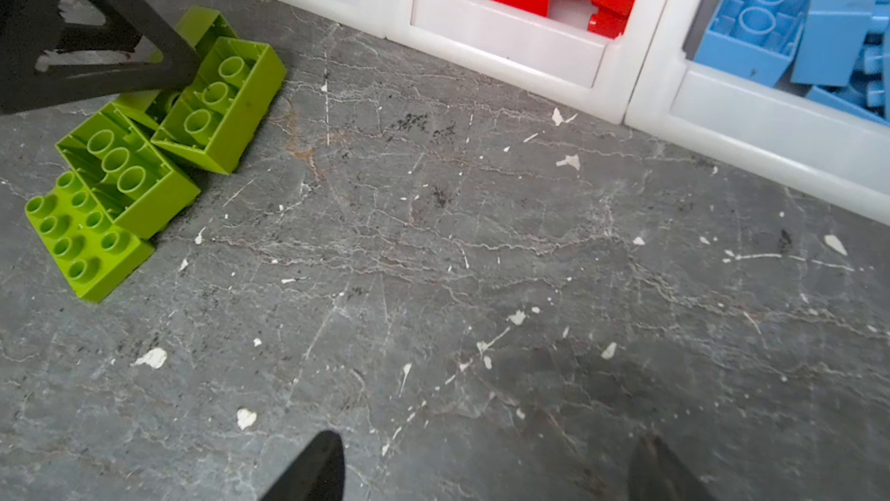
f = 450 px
The side of the gripper that the lime green brick at (142, 190) is on is the left.
Along the tool axis, the lime green brick at (142, 190) sits beyond the tool tip by 5 inches.
